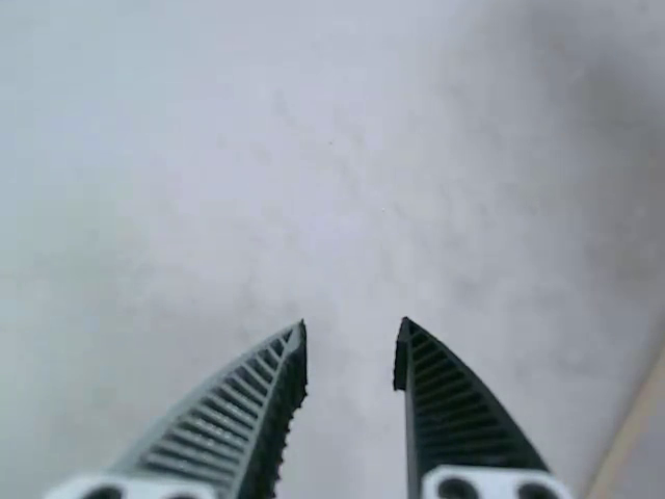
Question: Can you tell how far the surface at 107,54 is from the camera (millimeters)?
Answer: It's about 235mm away.

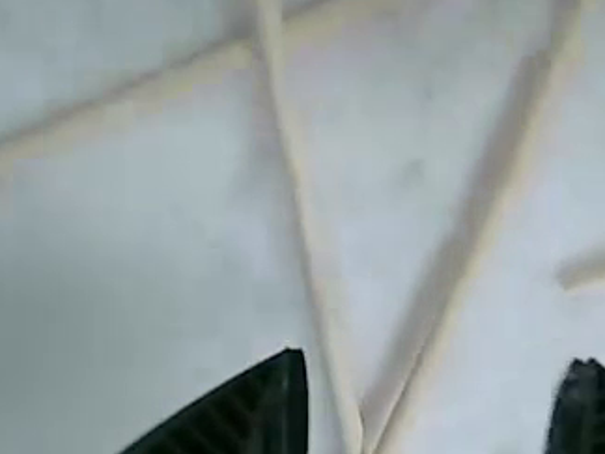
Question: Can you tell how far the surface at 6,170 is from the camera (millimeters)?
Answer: It's about 179mm away.

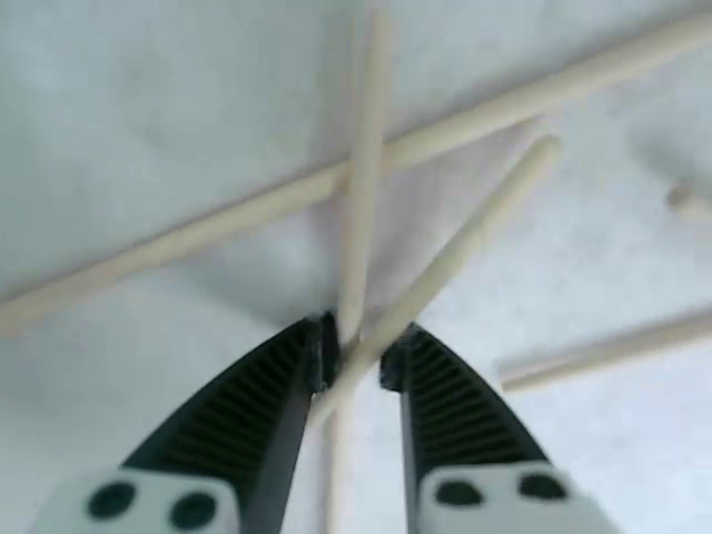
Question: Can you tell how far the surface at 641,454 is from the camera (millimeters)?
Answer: It's about 162mm away.

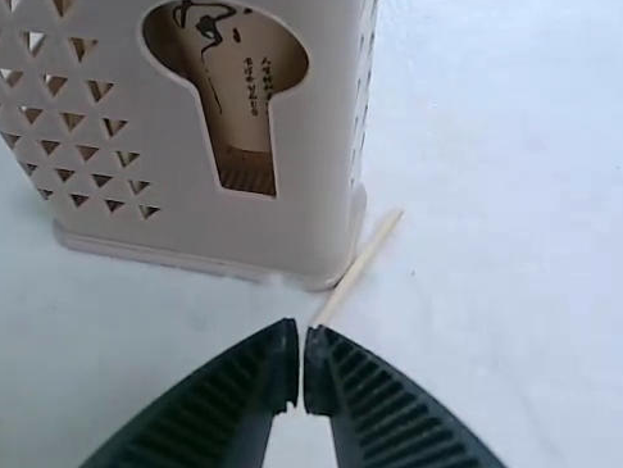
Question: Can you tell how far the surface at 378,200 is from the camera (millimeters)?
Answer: It's about 288mm away.

